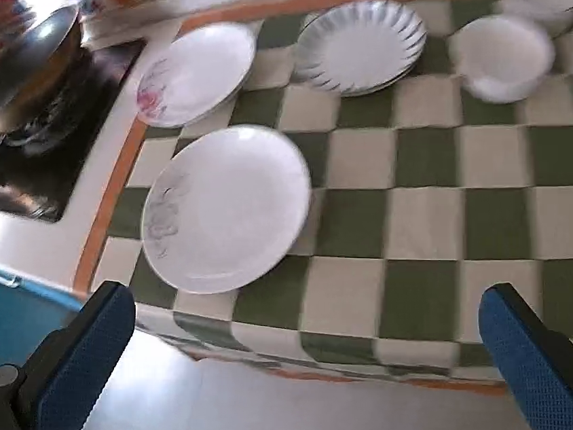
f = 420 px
[request] What distance separates the flowered plate at (197, 75) from the camera?
[reply] Roughly 67 centimetres.
[request] Depth estimate for the large plate at (227, 208), please.
[reply] Roughly 50 centimetres.
[request] Grasp planning: width of the flowered plate at (197, 75)?
[reply] Roughly 22 centimetres.
[request] Which is at less depth: the bowls or the striped plate at (361, 48)?
[reply] The bowls.
